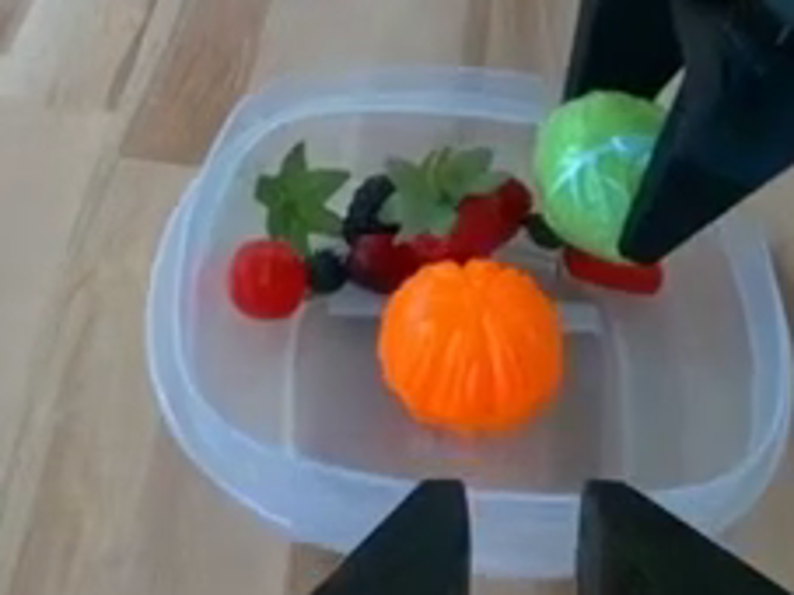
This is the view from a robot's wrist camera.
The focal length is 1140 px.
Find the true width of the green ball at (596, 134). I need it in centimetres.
3
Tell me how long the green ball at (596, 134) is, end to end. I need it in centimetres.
4
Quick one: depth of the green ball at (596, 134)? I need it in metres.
0.32
